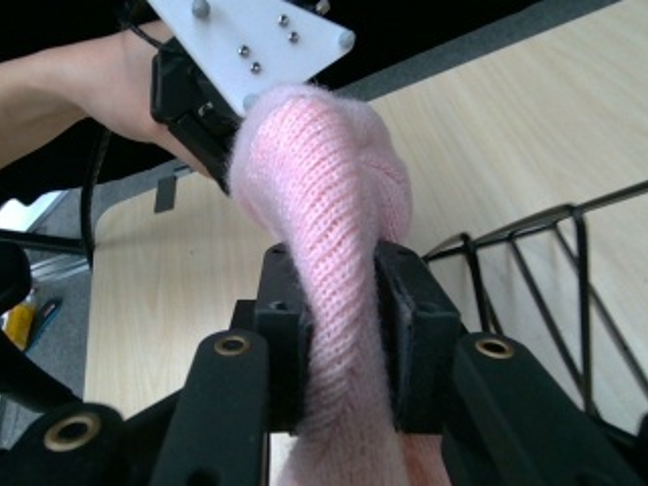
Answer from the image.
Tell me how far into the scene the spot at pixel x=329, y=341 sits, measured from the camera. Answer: The depth is 0.080 meters.
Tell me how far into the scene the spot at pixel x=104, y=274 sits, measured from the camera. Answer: The depth is 0.411 meters.
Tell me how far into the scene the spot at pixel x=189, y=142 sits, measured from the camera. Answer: The depth is 0.211 meters.
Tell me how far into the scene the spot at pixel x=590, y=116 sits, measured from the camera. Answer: The depth is 0.364 meters.
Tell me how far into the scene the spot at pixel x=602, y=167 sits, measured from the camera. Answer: The depth is 0.339 meters.
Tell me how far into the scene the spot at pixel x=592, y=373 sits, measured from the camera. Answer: The depth is 0.274 meters.
